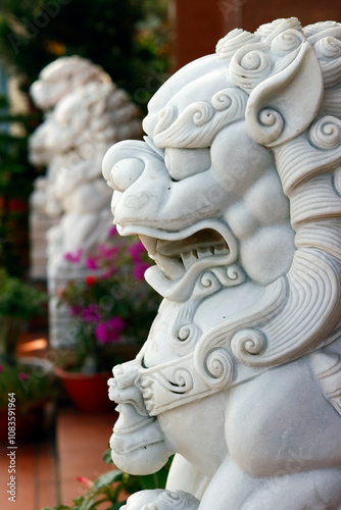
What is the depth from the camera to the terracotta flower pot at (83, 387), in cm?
399.8
